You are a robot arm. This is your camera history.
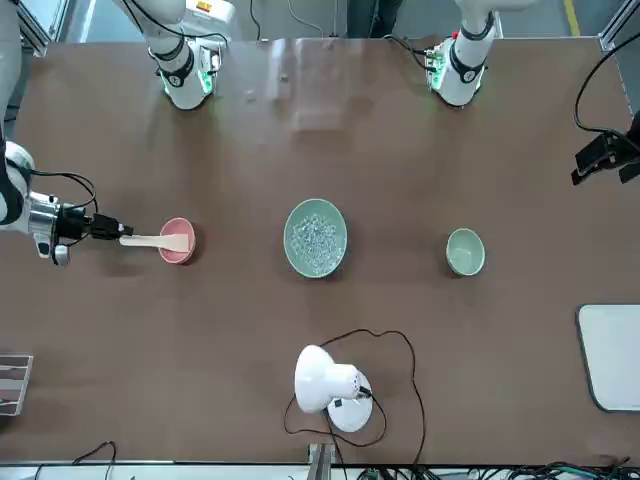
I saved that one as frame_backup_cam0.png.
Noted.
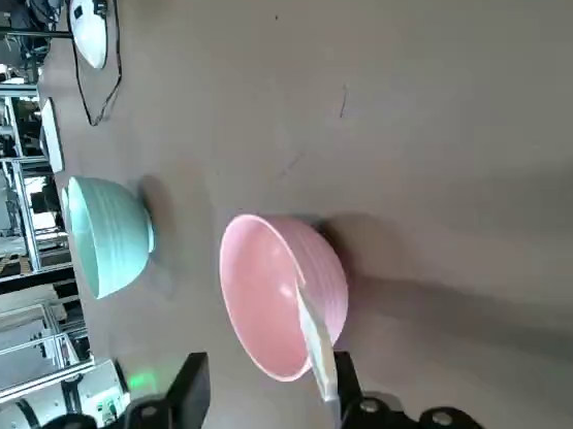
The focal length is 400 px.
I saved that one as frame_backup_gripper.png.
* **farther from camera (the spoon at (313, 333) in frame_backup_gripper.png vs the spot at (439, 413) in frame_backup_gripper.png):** The spoon at (313, 333) in frame_backup_gripper.png.
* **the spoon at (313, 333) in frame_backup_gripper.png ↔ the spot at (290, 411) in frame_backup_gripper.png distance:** 257 mm.
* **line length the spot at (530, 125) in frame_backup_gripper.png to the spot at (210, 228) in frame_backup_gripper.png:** 360 mm.
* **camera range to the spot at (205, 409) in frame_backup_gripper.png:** 140 mm.
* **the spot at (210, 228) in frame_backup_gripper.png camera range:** 471 mm.
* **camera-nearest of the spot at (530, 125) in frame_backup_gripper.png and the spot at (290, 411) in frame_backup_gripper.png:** The spot at (530, 125) in frame_backup_gripper.png.
